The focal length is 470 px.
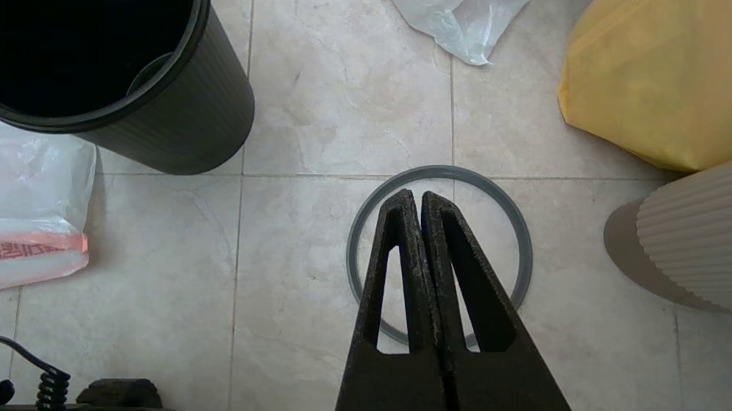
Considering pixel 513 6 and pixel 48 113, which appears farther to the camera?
pixel 513 6

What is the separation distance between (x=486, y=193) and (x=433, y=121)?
0.13 m

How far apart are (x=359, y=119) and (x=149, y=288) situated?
1.258ft

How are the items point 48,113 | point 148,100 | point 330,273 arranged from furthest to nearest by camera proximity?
point 330,273 > point 48,113 > point 148,100

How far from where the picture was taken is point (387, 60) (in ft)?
2.33

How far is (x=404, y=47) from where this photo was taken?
711mm

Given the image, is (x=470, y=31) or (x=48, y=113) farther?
(x=470, y=31)

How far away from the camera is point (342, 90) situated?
2.315 ft

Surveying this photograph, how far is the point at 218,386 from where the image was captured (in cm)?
63.7

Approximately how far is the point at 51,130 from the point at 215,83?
0.16 metres

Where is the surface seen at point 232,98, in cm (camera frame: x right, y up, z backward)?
(-16.5, 13.2, -59.1)

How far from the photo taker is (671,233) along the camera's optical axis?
512 millimetres

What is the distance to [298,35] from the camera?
0.72m

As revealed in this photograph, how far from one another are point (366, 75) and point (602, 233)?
1.353 ft

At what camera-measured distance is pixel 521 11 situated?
2.336 feet

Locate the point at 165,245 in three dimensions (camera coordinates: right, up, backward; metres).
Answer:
(-0.286, -0.057, -0.677)

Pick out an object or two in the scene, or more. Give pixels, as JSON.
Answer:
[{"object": "ring", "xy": [439, 171]}]

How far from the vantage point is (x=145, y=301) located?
2.174ft
